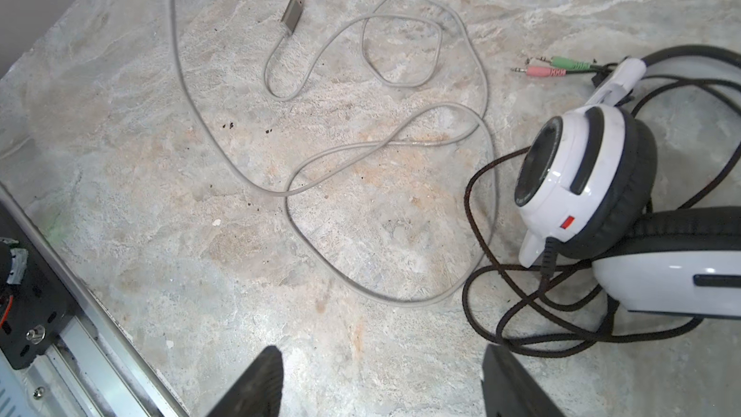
**Question:** If a tracker's offset is estimated x minus true x (rightward positive), and it put the estimate on the plug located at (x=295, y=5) when the truth was the earcup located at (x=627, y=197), is the offset positive or negative?
**Answer:** negative

**Question:** Which side of the frame, left or right, holds the black-and-white headphones?
**Answer:** right

**Question:** With y measured downward from the top of the image, whose center has the lower y number, the black-and-white headphones or the plug?
**Answer:** the plug

**Question:** Sweeping your gaze from the left side of the picture, which of the earcup or the plug would you notice earlier?
**Answer:** the plug

**Question:** Is it correct to say that the black-and-white headphones sits farther from the camera than the plug?
**Answer:** no

**Question:** Would turning the camera right swing it toward or away from the black-and-white headphones?
**Answer:** toward

